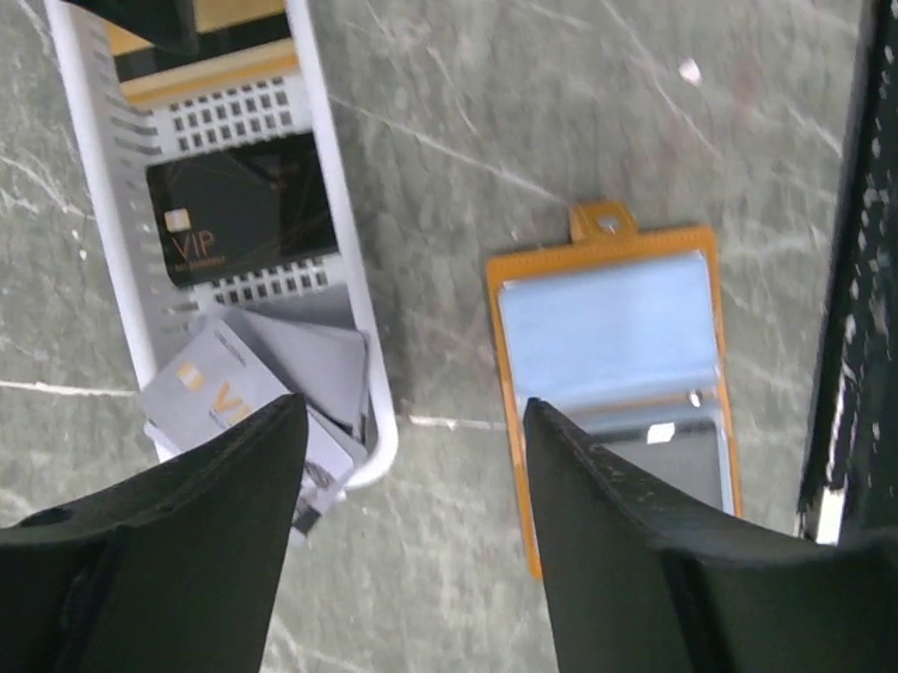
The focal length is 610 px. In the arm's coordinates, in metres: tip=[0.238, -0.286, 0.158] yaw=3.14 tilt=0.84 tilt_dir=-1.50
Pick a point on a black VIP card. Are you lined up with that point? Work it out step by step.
Black VIP card: at (240, 202)
Spot straight below the gripper: (451, 362)
Error right in the image ≈ -0.096 m
Error up in the image ≈ 0.075 m
Image right, in the arm's axes = (cos(yaw), sin(yaw)) = (cos(3.14), sin(3.14)) = (-1.000, 0.002)
Image up, in the arm's axes = (-sin(yaw), cos(yaw)) = (-0.002, -1.000)
Move = error right × image right + error up × image up = -0.096 × (-1.000, 0.002) + 0.075 × (-0.002, -1.000) = (0.096, -0.075) m
New position = tip + move = (0.238, -0.286) + (0.096, -0.075) = (0.334, -0.361) m
Distance to move = √(0.096² + (-0.075)²) = 0.122 m
Lined up (within 0.02 m)? 0.122 ≥ 0.02, so no
